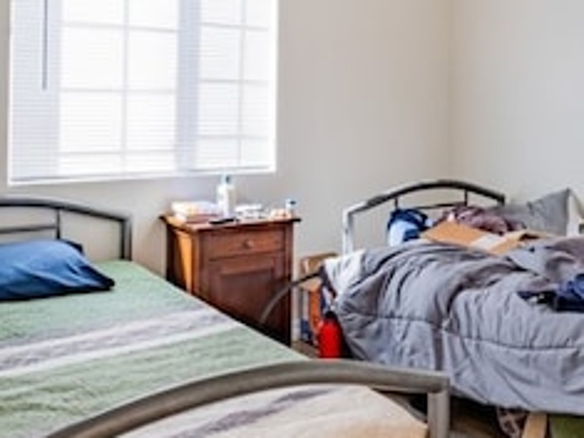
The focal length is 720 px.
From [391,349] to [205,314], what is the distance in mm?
817

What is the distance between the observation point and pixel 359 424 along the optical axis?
1644 millimetres

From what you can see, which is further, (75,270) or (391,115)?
(391,115)

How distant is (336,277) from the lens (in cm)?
336

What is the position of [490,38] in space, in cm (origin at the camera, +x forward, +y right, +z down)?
(429, 126, -113)

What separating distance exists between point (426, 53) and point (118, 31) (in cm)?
197

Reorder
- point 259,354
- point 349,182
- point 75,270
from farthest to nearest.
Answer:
point 349,182 > point 75,270 > point 259,354

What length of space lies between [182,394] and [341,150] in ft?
10.4

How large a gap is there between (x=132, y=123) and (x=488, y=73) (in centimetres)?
217

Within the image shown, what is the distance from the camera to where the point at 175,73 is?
369cm

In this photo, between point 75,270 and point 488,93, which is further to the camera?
point 488,93

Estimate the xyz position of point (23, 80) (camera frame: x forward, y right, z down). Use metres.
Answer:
(3.33, -1.18, -0.64)

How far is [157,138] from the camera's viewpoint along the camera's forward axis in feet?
12.1

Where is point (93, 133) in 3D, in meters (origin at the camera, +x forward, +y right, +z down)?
(3.53, -0.92, -0.43)

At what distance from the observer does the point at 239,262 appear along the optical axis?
11.7 ft

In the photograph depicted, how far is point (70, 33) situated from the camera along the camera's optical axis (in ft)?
11.1

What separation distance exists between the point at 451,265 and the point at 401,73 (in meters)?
1.82

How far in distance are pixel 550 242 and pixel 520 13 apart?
1.61 m

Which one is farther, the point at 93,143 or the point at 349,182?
the point at 349,182

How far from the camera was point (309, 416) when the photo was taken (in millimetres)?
1737

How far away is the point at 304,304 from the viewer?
13.2ft

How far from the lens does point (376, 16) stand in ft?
14.0

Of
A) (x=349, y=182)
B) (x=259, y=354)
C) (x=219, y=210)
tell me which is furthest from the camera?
(x=349, y=182)
